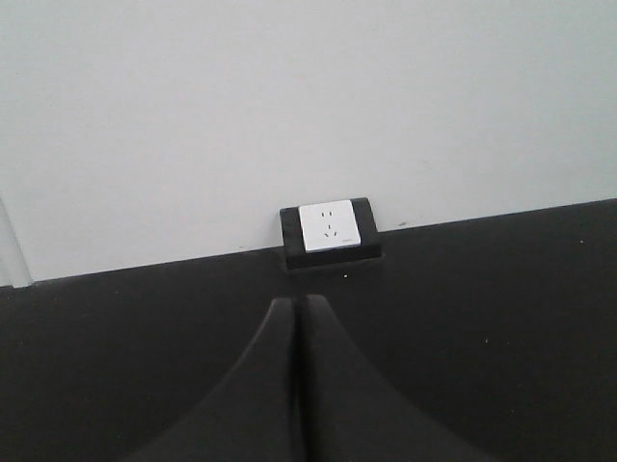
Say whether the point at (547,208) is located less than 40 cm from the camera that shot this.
No
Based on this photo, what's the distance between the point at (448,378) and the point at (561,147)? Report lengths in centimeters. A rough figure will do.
Approximately 49 cm
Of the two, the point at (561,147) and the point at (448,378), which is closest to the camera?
The point at (448,378)
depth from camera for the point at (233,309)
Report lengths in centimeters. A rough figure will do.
Approximately 65 cm
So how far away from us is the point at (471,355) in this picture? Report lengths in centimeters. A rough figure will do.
Approximately 51 cm
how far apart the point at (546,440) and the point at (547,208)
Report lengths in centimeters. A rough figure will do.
Approximately 51 cm
